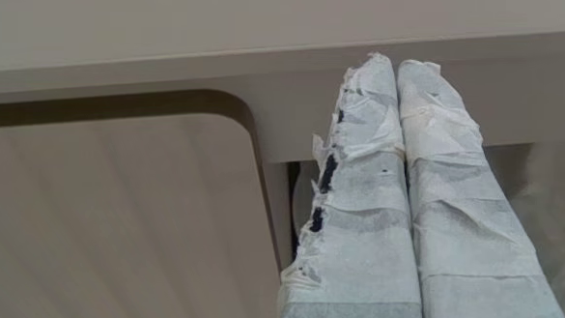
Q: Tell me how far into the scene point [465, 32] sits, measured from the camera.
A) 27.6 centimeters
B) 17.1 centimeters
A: A
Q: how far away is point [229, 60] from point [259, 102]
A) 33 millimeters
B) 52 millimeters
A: A
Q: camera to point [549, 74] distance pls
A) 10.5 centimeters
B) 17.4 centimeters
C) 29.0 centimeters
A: C
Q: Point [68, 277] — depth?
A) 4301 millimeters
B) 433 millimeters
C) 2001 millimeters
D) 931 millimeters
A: B
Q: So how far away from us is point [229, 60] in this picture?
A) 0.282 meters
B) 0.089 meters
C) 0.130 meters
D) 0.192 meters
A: A
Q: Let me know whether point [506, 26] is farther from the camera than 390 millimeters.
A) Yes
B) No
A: B
